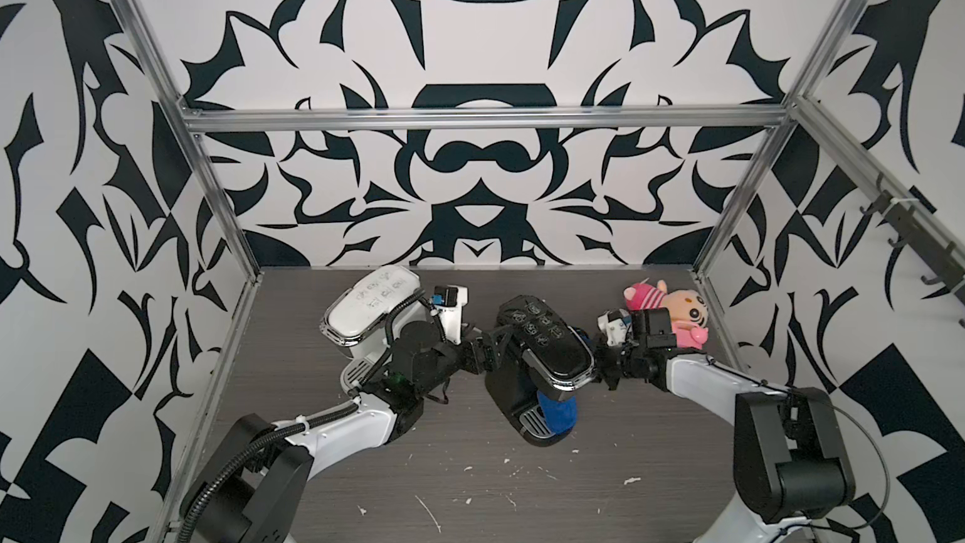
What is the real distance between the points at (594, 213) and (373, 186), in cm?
52.9
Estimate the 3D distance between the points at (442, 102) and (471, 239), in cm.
35.1
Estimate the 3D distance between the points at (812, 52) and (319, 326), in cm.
101.1
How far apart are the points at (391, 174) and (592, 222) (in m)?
0.496
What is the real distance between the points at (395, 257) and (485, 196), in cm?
29.4
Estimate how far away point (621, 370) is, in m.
0.817
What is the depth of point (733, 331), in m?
1.156
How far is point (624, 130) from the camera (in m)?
0.987
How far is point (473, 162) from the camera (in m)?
1.036
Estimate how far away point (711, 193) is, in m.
1.098
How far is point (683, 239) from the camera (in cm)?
119.4
